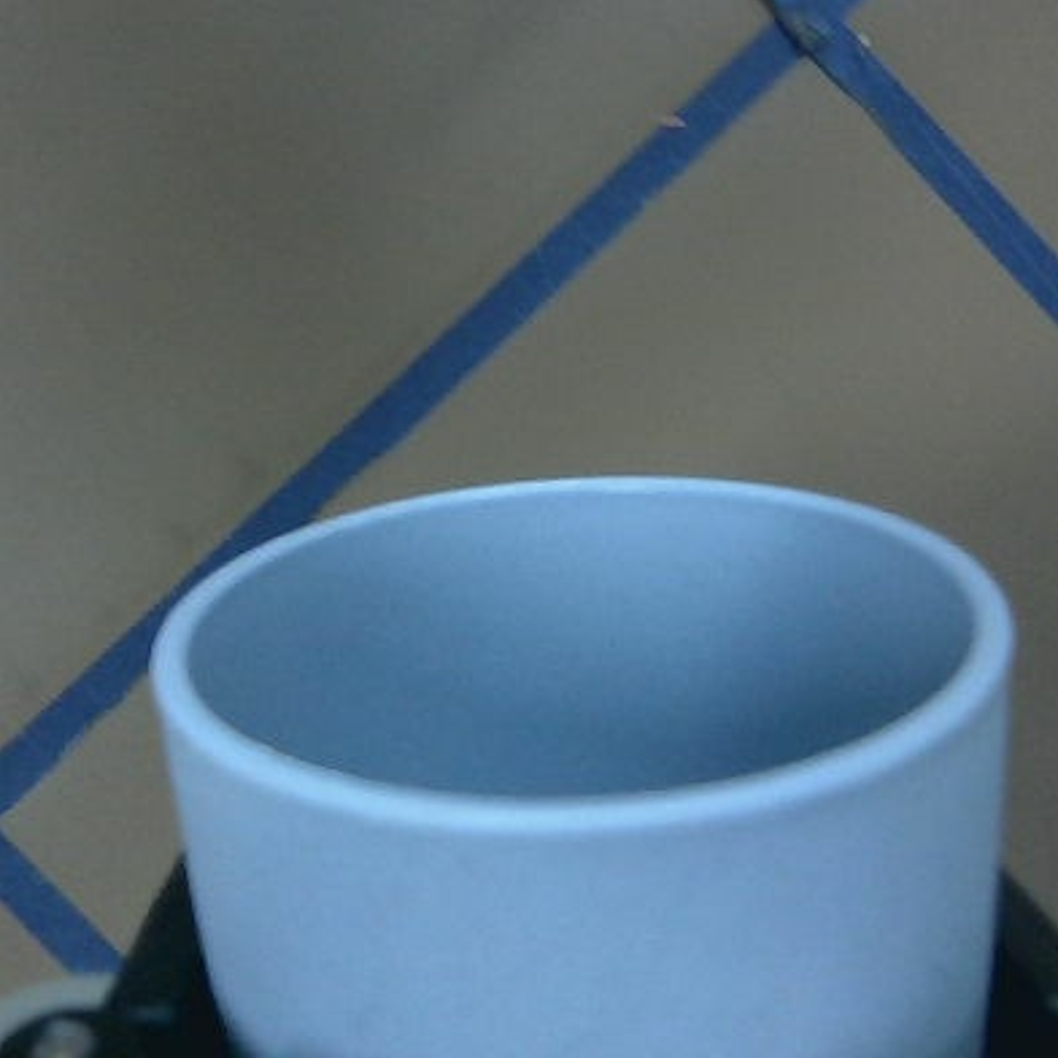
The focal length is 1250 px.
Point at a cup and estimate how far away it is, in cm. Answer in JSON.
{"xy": [600, 767], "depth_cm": 15.2}
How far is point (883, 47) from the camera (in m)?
0.260
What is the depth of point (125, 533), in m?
0.255
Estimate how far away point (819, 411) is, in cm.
26.0
